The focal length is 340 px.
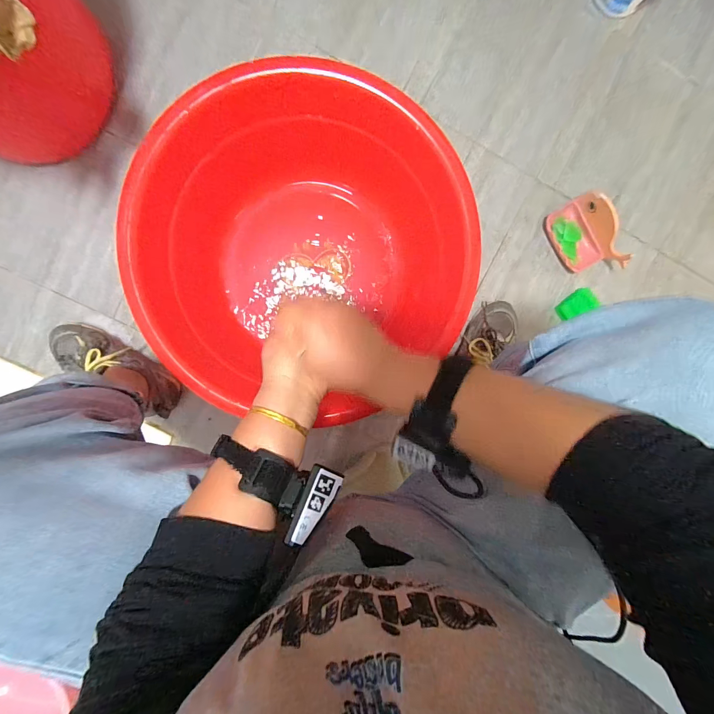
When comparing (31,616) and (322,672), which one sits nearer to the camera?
(322,672)

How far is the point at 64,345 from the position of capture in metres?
0.567

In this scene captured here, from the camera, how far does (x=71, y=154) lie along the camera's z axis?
0.528 meters

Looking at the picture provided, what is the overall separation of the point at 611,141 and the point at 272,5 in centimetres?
65.8

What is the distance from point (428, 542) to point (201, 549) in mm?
200

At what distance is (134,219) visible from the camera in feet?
1.427

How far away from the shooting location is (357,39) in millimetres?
580

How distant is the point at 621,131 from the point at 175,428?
100.0 cm

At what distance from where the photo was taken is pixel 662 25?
0.608 metres

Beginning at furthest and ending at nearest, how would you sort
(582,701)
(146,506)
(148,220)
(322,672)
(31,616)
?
1. (148,220)
2. (146,506)
3. (31,616)
4. (322,672)
5. (582,701)

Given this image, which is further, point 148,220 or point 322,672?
point 148,220

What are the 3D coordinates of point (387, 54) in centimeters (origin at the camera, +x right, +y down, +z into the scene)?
(5.3, -53.0, 58.8)

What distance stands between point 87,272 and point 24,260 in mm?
101

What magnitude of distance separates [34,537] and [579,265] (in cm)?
81.8

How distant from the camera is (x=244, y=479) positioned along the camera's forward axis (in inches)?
10.70

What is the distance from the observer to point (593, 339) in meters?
0.289

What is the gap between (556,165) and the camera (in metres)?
0.626

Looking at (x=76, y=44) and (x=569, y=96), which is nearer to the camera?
(x=76, y=44)

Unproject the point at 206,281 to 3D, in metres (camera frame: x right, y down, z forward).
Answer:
(-0.251, -0.126, 0.560)

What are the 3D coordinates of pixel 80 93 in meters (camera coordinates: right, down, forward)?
(-0.420, -0.401, 0.511)

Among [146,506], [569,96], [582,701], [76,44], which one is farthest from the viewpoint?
[569,96]

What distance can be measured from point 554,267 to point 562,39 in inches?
15.50

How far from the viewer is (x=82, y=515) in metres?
0.241
